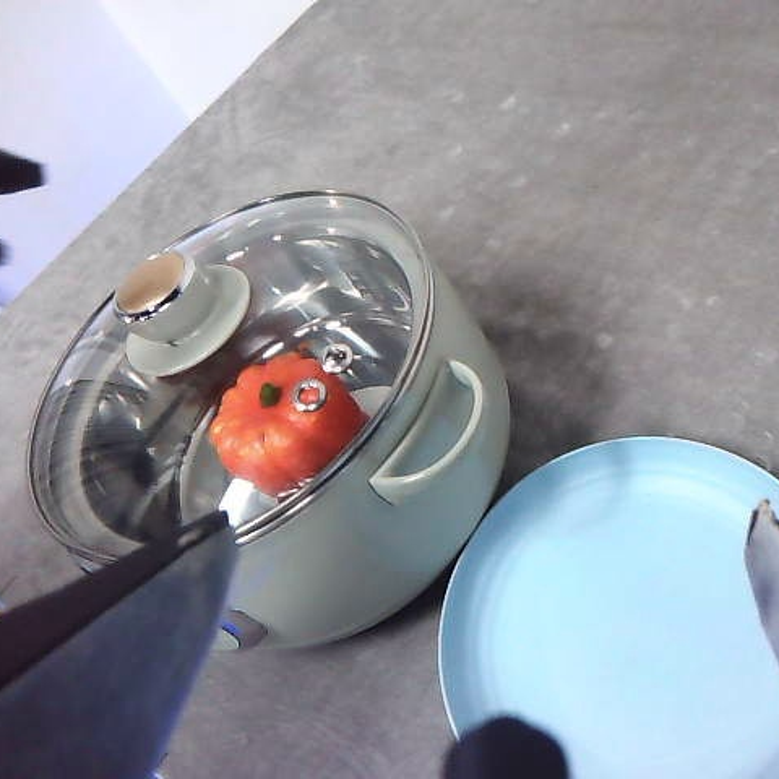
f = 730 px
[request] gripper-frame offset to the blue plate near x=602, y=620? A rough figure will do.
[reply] right by 2in, down by 7in, forward by 8in
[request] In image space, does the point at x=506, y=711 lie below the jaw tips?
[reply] yes
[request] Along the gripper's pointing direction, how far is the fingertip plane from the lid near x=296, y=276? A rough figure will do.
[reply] 14in
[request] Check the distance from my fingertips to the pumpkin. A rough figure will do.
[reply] 11in
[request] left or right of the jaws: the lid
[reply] left
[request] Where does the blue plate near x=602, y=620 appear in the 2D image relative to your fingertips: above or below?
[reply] below
